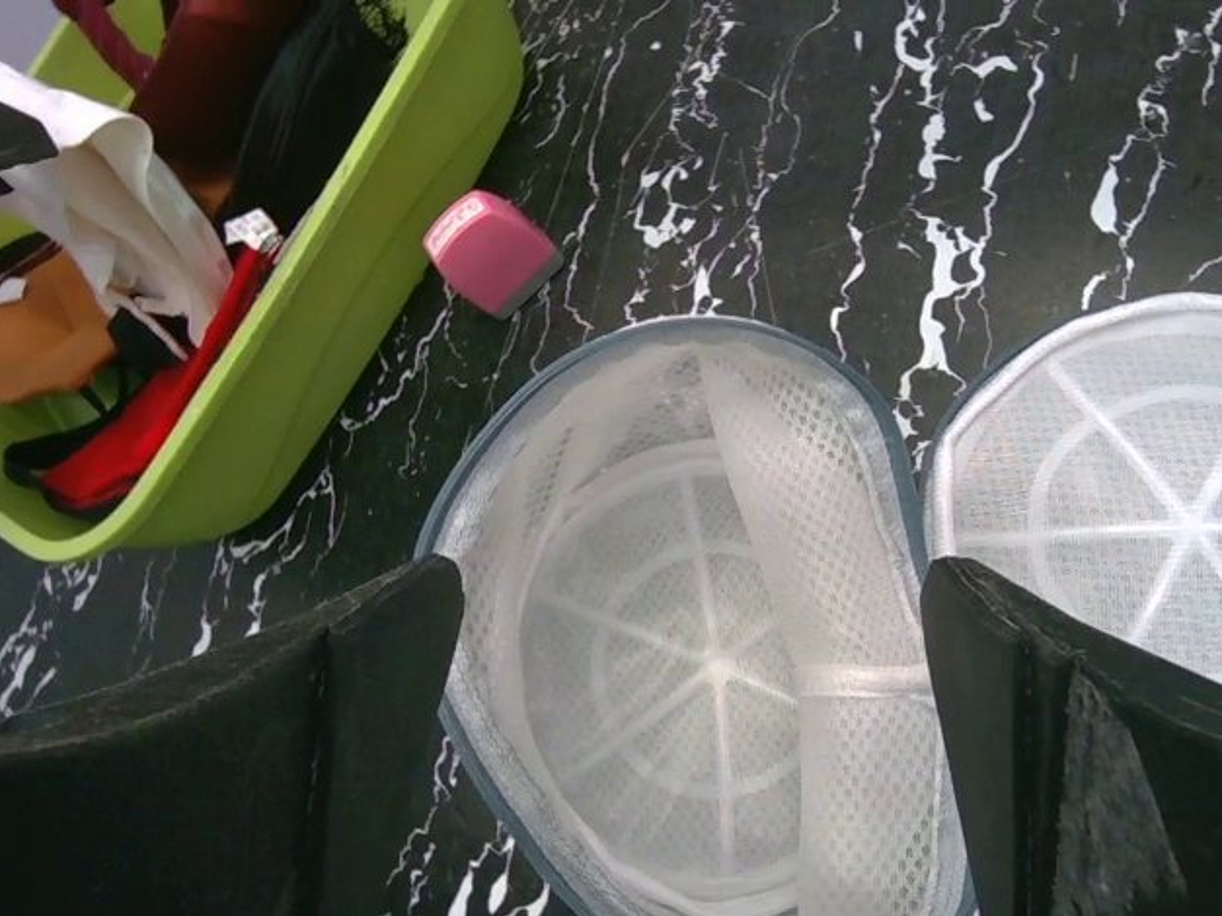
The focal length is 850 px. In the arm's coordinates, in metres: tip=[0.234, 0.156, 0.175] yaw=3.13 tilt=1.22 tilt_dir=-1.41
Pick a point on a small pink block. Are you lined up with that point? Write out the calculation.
Small pink block: at (496, 258)
Going straight down, the gripper lands at: (830, 629)
Offset right in the image ≈ -0.153 m
Offset up in the image ≈ 0.170 m
Image right, in the arm's axes = (cos(yaw), sin(yaw)) = (cos(3.13), sin(3.13)) = (-1.000, 0.012)
Image up, in the arm's axes = (-sin(yaw), cos(yaw)) = (-0.012, -1.000)
Move = offset right · image right + offset up · image up = -0.153 · (-1.000, 0.012) + 0.170 · (-0.012, -1.000) = (0.151, -0.172) m
Goal = tip + move = (0.234, 0.156) + (0.151, -0.172) = (0.385, -0.016) m
Distance to move = √(0.151² + (-0.172)²) = 0.229 m
Lined up (within 0.02 m)? 0.229 ≥ 0.02, so no
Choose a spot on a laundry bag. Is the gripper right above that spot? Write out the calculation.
Laundry bag: at (685, 525)
Going straight down, the gripper lands at: (830, 629)
Offset right in the image ≈ -0.058 m
Offset up in the image ≈ 0.041 m
Image right, in the arm's axes = (cos(yaw), sin(yaw)) = (cos(3.13), sin(3.13)) = (-1.000, 0.012)
Image up, in the arm's axes = (-sin(yaw), cos(yaw)) = (-0.012, -1.000)
Move = offset right · image right + offset up · image up = -0.058 · (-1.000, 0.012) + 0.041 · (-0.012, -1.000) = (0.058, -0.042) m
Goal = tip + move = (0.234, 0.156) + (0.058, -0.042) = (0.292, 0.114) m
Distance to move = √(0.058² + (-0.042)²) = 0.072 m
Lined up (within 0.02 m)? 0.072 ≥ 0.02, so no
